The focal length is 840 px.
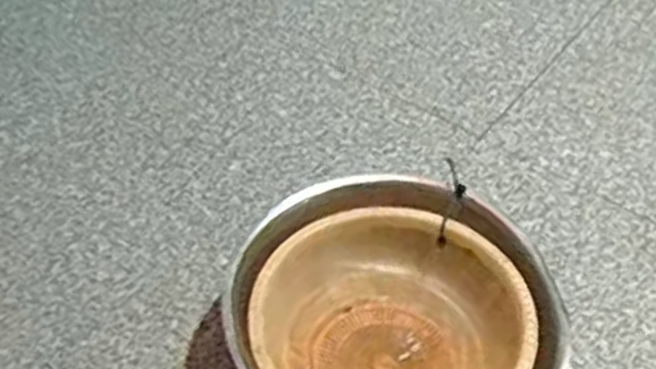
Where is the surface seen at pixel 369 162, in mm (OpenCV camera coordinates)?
(61, -32, 1211)

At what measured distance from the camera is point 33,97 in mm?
1262

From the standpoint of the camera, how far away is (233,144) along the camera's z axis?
1216 mm

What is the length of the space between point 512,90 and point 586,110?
4.73 inches

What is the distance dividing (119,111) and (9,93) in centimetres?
16.7

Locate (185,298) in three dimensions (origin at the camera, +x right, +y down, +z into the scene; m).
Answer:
(-0.175, 0.140, 1.033)

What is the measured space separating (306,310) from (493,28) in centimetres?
70.6

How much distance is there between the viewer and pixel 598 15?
1506mm

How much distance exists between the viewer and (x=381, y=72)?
1.347 meters

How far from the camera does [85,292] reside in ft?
3.375

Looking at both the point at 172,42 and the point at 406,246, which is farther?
the point at 172,42

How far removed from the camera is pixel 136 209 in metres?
1.121

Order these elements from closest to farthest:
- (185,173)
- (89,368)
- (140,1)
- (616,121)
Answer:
(89,368)
(185,173)
(616,121)
(140,1)

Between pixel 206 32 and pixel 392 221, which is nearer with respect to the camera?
pixel 392 221

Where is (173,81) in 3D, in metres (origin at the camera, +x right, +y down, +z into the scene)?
(-0.236, -0.158, 1.305)

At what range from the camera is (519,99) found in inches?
52.01

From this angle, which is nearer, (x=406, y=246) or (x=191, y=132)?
(x=406, y=246)

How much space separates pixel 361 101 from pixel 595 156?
363 millimetres

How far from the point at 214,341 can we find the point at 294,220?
0.560 feet

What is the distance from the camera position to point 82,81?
1284mm

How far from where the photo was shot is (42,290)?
1.026 meters

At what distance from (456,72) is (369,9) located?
210 millimetres

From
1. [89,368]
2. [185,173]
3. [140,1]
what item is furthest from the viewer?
[140,1]
